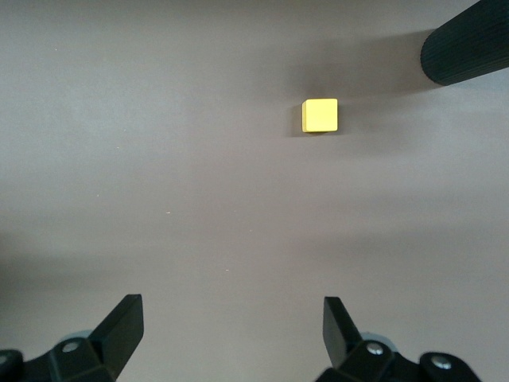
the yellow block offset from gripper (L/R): 11 cm right
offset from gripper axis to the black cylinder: 29 cm right, 22 cm up
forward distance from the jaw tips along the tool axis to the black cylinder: 26 cm
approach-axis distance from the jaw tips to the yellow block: 34 cm
